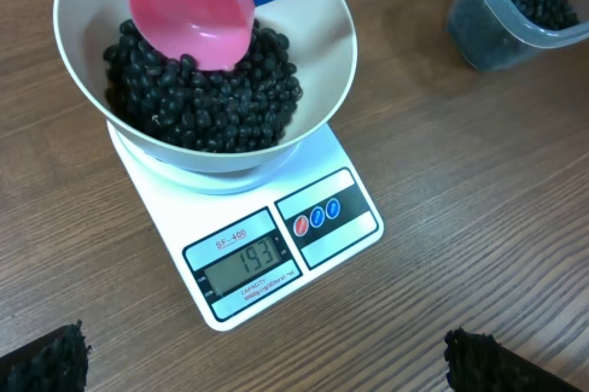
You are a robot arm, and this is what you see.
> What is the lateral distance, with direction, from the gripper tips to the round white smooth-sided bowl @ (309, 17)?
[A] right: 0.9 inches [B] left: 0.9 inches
A
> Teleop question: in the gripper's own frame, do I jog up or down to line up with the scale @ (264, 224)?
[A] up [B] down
B
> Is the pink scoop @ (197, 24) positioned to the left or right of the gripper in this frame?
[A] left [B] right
A
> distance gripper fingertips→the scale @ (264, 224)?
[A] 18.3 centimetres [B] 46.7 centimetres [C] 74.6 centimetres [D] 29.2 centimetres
A
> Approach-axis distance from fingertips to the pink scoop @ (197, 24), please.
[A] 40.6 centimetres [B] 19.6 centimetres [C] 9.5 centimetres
B
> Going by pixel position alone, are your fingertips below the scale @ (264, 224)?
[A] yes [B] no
A
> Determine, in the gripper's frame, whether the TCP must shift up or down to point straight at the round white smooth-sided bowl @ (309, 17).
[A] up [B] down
A
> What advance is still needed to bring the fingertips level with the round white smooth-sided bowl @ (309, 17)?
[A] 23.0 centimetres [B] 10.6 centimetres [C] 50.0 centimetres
A
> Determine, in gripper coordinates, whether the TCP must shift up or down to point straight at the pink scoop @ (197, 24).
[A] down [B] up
B
